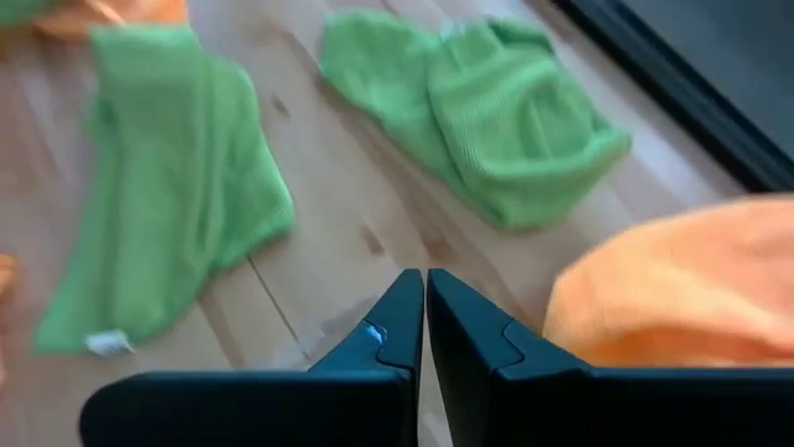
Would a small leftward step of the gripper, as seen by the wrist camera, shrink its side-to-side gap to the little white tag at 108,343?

yes

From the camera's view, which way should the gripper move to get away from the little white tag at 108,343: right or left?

right

